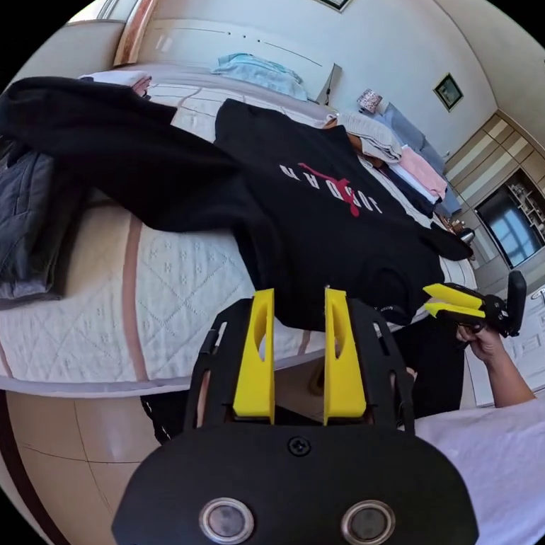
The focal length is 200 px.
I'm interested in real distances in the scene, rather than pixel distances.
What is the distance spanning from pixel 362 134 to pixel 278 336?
840 mm

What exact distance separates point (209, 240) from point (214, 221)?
2.0 cm

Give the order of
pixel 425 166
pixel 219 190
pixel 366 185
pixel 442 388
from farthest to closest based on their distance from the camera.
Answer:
1. pixel 425 166
2. pixel 366 185
3. pixel 442 388
4. pixel 219 190

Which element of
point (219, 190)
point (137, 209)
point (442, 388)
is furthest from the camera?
point (442, 388)

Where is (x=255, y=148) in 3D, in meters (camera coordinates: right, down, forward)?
(-0.035, -0.237, 0.346)

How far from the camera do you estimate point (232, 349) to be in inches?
3.22

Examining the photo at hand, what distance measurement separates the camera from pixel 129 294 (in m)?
0.148

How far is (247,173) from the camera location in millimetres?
274

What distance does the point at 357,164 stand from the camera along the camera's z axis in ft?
1.851

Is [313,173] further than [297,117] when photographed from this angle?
No

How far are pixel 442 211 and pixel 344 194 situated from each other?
3265 mm

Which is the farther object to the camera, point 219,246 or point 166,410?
point 166,410

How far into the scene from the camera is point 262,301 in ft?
0.357

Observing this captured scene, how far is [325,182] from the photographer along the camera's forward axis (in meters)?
0.368

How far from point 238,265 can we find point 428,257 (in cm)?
48.7

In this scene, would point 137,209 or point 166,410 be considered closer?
point 137,209

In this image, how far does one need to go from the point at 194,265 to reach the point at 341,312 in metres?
0.141

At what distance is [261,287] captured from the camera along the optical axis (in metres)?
0.190

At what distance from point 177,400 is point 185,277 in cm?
21.7

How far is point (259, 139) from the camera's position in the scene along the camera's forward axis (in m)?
0.383

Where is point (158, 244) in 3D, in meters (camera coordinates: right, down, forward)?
(-0.109, -0.029, 0.175)

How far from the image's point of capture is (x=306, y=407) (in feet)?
2.147

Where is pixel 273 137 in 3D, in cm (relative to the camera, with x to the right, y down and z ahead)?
(-0.3, -32.0, 41.7)
